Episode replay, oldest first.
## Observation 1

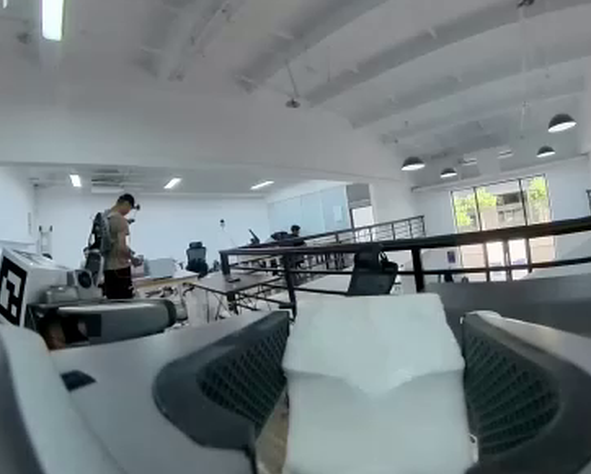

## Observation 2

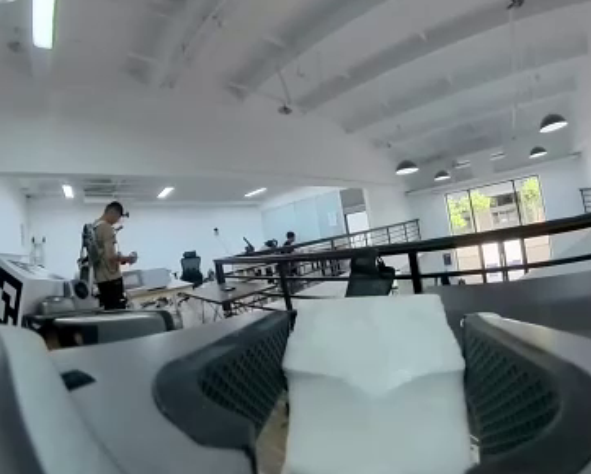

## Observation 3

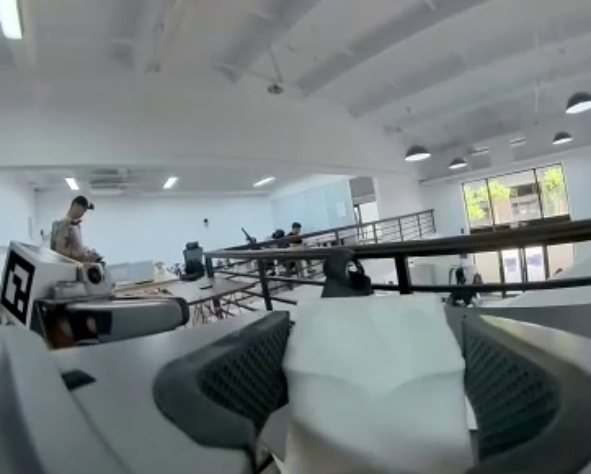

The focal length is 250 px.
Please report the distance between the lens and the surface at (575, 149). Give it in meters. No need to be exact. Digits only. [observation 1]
3.7
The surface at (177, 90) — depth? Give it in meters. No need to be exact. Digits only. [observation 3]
3.3
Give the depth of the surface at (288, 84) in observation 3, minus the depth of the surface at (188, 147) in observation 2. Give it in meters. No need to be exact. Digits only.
0.6
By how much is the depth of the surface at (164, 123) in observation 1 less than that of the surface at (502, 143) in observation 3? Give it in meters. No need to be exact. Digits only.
1.3
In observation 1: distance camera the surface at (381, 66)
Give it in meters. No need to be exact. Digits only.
3.4
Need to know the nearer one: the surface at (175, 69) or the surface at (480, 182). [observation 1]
surface at (175, 69)
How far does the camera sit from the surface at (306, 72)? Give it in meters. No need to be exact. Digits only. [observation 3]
3.9
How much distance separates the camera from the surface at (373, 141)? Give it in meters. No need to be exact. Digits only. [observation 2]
6.3
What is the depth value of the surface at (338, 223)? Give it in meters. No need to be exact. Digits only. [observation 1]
6.5
